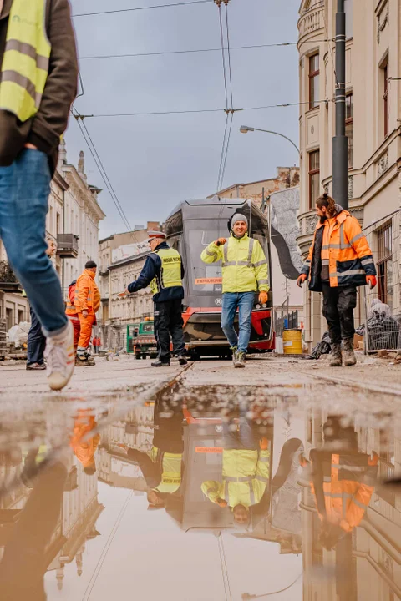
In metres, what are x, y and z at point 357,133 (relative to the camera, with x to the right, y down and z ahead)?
(4.84, -5.15, 21.91)

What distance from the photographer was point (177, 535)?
1255 millimetres

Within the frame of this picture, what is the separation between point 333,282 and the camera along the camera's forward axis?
28.0 feet

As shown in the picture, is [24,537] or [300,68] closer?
[24,537]

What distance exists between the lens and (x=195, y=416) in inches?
118

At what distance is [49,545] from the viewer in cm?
119

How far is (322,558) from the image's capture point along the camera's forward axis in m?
1.10

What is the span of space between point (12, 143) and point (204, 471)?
1.83 metres

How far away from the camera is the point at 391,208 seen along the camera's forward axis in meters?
16.8

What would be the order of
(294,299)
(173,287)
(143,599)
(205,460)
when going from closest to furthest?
(143,599), (205,460), (173,287), (294,299)

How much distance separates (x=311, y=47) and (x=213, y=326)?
17.6 m

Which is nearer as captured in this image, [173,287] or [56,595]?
[56,595]

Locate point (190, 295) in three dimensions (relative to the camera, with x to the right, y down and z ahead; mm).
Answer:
(-237, -104, 16109)

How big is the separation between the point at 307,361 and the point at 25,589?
1171cm

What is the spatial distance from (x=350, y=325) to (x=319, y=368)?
69cm

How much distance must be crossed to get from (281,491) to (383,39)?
1904 centimetres

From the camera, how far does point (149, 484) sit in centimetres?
169

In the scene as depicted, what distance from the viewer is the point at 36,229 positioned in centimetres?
313

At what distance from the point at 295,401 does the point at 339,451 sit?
1.68 meters

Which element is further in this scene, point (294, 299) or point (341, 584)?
point (294, 299)

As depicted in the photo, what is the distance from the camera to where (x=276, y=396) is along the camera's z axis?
3990 millimetres

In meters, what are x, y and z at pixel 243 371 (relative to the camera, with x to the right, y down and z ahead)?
(0.47, 0.77, 7.68)

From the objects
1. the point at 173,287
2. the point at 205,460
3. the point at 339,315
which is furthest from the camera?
the point at 173,287
